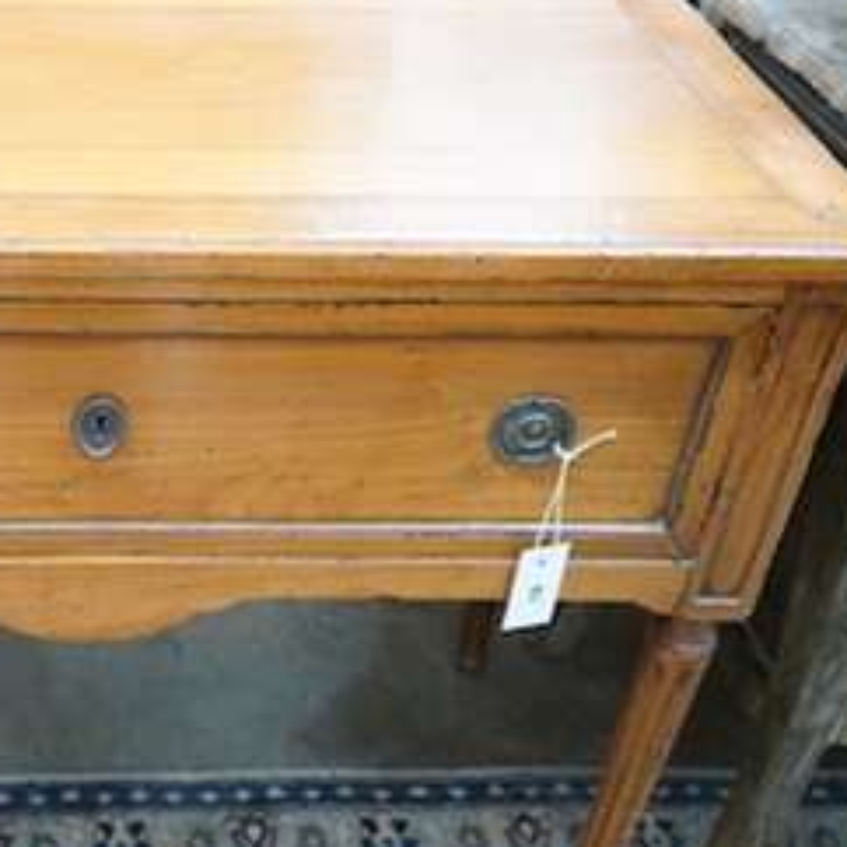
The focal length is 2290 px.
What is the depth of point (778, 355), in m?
1.388
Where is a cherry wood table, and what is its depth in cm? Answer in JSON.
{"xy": [89, 309], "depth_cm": 135.6}
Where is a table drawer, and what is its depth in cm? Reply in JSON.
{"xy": [50, 418], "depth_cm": 140.6}
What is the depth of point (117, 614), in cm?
150.1
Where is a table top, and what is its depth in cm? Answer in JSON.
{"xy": [85, 127], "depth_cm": 143.9}
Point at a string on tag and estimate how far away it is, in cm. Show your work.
Position in the image: (565, 484)
Endpoints: (537, 544), (600, 432)
Apparent size = sqrt((600 - 537)^2 + (544 - 432)^2) = 129 px
Physical size: about 8.3 cm
Distance = focal length * physical size / apparent size = 2290 * 8.3 / 129 = 147.3 cm
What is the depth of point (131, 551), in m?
1.469
